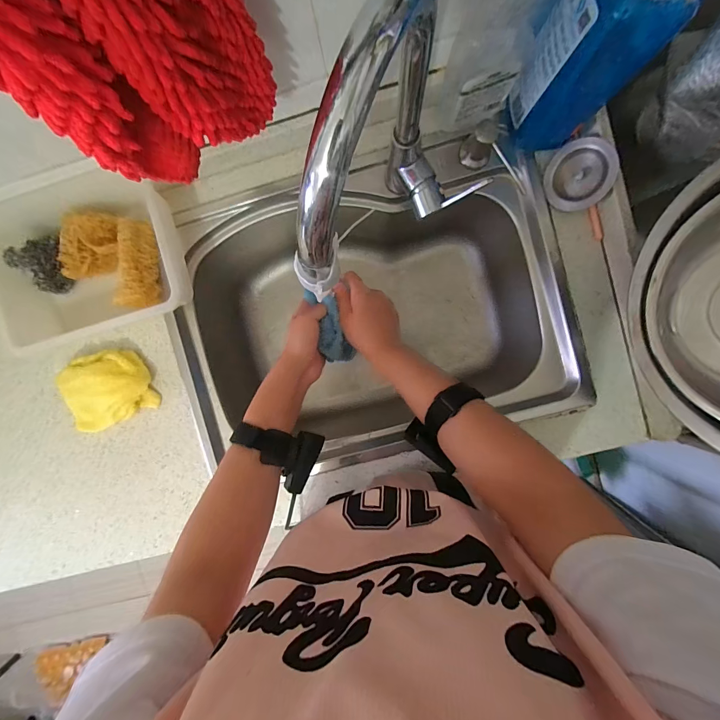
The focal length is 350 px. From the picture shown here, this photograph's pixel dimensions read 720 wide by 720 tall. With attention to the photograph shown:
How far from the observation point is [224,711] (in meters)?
0.18

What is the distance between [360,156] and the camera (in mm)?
514

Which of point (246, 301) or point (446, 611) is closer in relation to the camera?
point (446, 611)

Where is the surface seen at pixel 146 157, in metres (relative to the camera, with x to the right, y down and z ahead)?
(-0.195, -0.185, 0.321)

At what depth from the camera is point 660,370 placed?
390mm

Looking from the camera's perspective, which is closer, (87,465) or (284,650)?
(284,650)

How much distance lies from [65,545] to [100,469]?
5.55 inches

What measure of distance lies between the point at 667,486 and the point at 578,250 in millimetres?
815

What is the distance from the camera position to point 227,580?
30.6 centimetres

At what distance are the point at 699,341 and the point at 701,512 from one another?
65.0cm

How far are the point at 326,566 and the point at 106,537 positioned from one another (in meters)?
0.50

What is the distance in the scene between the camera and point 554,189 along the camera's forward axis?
48.4 cm

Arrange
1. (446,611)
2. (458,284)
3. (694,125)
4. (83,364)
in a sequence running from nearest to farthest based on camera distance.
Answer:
(446,611), (694,125), (83,364), (458,284)

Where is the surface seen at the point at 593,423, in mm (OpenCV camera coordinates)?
(335, 91, 510)

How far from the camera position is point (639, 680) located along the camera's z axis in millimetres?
165

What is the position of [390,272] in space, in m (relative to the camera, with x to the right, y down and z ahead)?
(0.060, -0.175, 0.701)

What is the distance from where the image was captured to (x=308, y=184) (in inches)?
7.54

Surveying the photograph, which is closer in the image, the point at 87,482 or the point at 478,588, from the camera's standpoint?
the point at 478,588

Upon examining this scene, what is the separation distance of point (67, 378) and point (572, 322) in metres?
0.73

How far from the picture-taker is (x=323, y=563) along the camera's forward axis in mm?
271

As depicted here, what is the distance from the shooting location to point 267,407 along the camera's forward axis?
386 millimetres

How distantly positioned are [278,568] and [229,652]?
0.07m

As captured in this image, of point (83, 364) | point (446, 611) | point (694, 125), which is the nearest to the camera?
point (446, 611)
